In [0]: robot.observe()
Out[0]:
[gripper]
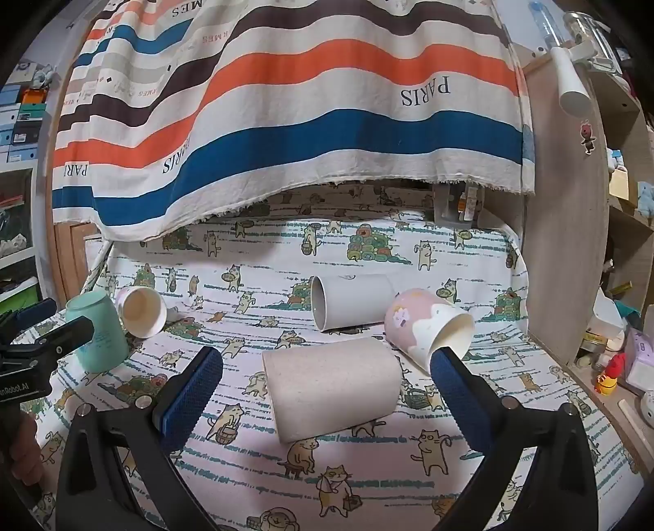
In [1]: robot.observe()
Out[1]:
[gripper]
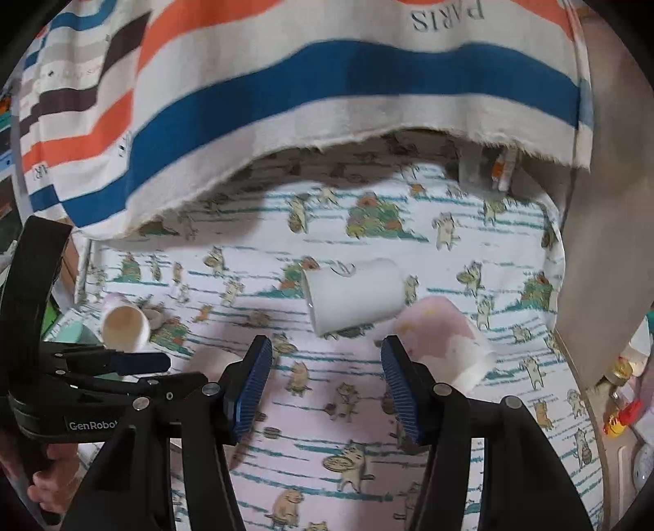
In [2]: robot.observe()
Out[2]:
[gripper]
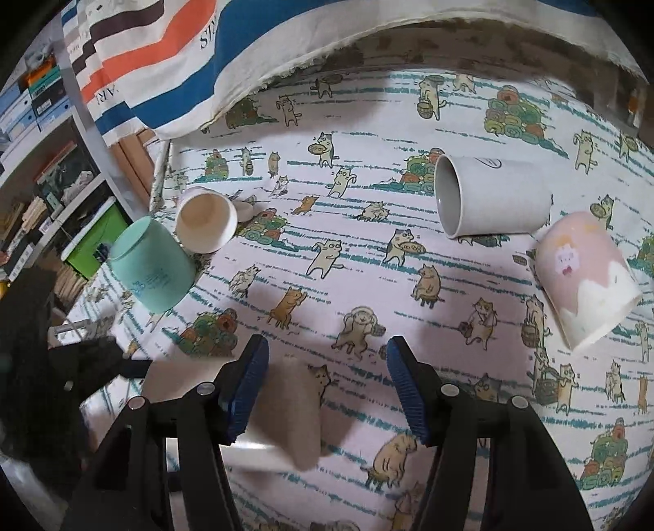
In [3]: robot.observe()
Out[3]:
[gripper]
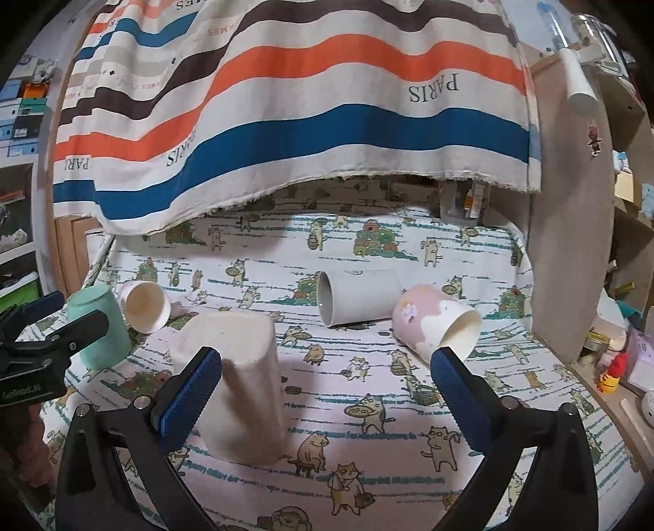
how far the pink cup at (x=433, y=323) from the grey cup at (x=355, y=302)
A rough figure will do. 117 mm
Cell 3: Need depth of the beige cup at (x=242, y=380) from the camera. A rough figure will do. 122 mm
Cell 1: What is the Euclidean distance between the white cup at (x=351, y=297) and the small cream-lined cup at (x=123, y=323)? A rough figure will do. 349 mm
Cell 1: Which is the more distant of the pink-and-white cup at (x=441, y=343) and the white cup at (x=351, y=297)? The white cup
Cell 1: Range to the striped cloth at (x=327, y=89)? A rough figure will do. 187 mm
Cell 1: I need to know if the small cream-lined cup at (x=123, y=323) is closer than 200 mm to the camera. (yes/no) No
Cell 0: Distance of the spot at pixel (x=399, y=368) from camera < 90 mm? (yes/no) No
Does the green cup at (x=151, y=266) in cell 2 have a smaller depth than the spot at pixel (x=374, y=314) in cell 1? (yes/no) Yes
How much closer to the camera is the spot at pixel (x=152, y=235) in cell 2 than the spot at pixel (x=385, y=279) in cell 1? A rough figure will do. 64 mm
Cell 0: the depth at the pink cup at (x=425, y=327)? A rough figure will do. 247 mm
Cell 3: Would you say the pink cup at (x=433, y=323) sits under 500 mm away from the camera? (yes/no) Yes
